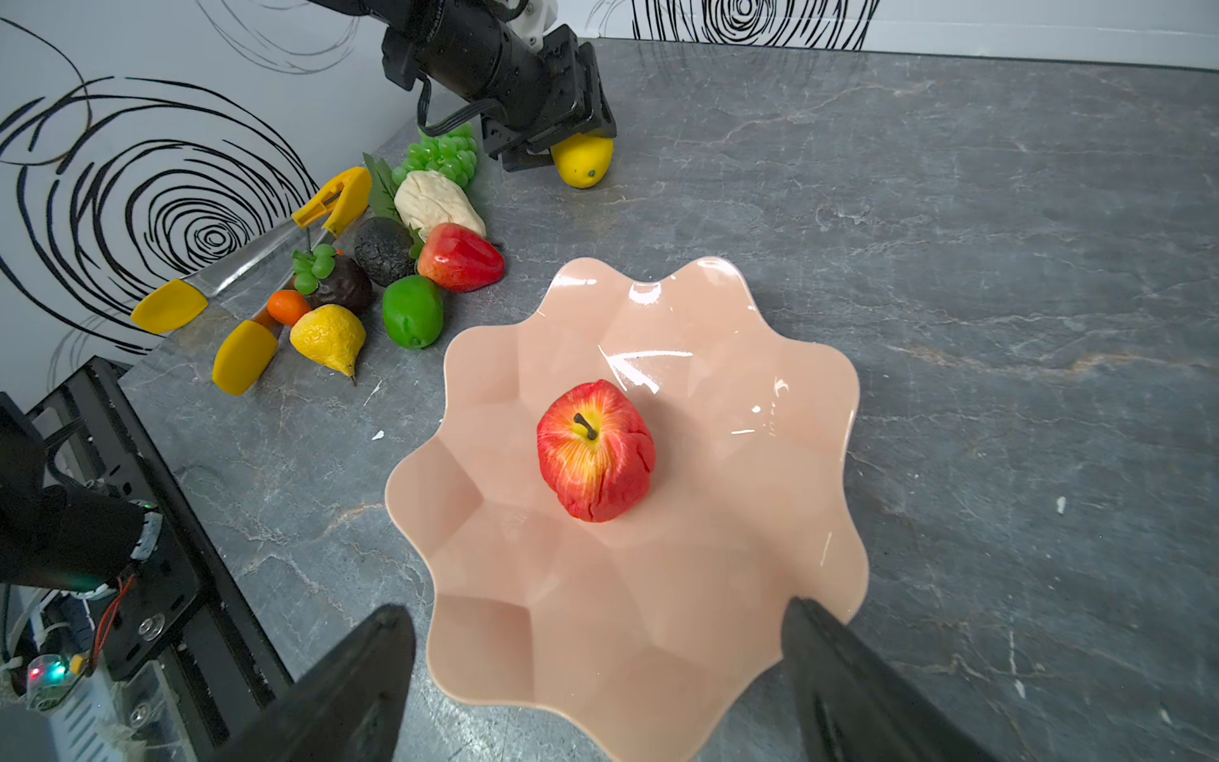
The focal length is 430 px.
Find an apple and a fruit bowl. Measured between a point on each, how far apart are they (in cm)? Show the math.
Apple: pixel (593, 452), depth ≈ 21.7 cm
Fruit bowl: pixel (814, 403), depth ≈ 22.1 cm
Difference in the image plane ≈ 11.7 cm
Depth difference = 22.1 − 21.7 = 0.4 cm
Total distance = √(difference in the image plane² + depth difference²) = √(11.7² + 0.4²) = 11.7 cm
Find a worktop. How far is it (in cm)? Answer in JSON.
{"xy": [990, 264], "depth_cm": 29.4}
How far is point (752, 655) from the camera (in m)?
0.179
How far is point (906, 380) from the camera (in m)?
0.269
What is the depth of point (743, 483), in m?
0.245
